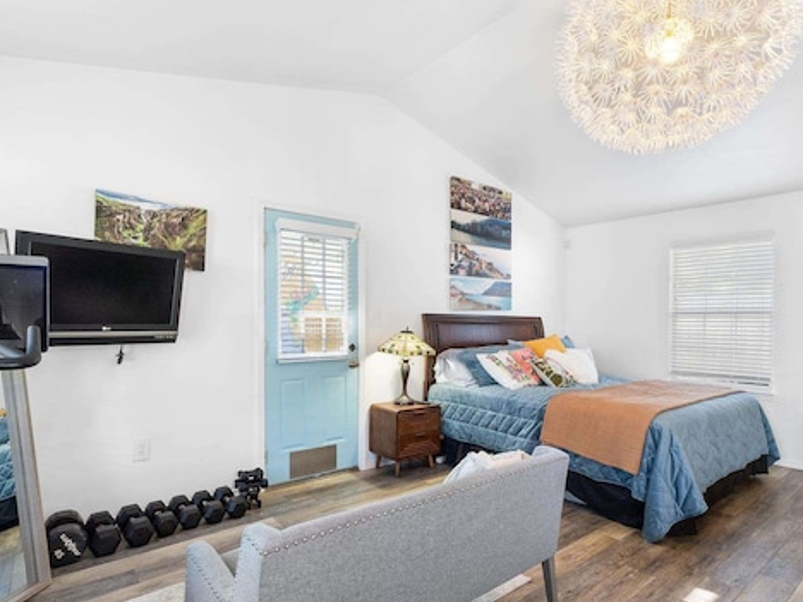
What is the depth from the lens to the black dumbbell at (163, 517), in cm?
278.1
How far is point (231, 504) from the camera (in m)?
3.030
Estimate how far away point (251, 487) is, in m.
3.176
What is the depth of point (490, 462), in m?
1.776
